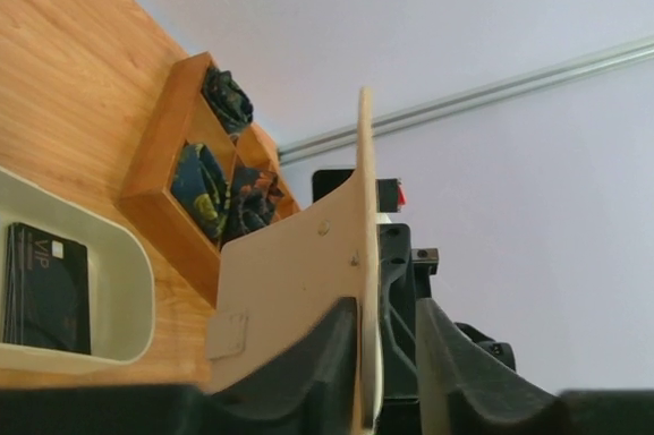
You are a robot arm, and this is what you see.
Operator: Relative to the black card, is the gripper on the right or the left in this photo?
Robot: Right.
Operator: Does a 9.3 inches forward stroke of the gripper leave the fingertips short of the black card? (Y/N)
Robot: N.
